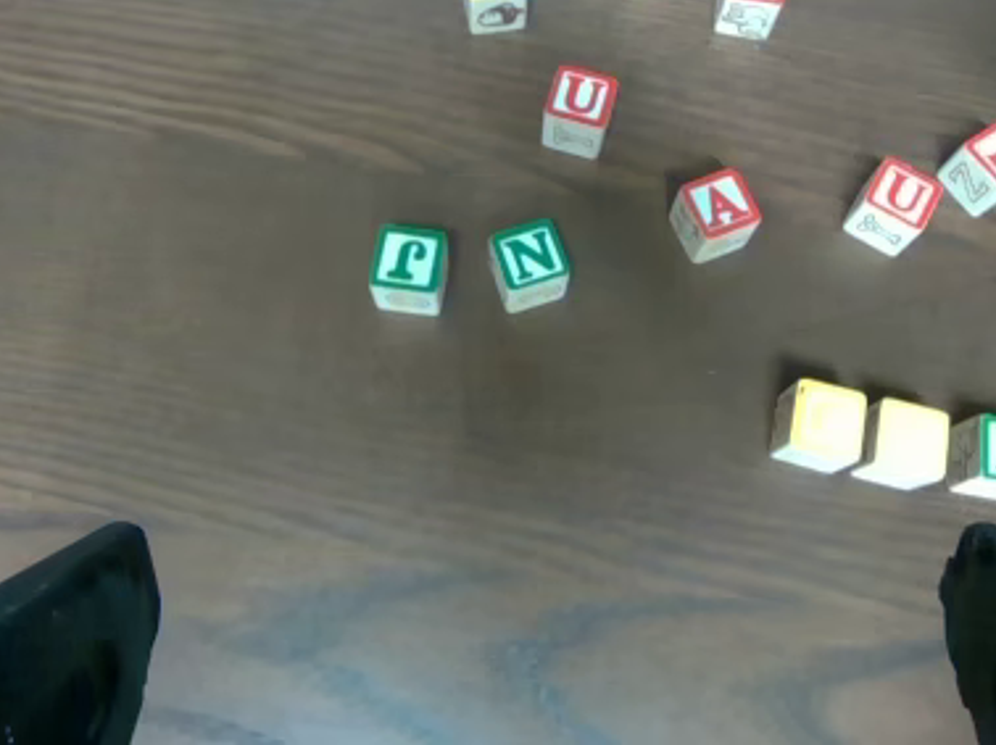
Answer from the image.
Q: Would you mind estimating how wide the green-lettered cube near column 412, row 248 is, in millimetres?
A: ~32 mm.
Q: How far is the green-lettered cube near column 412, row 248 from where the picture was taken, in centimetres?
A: ~37.7 cm.
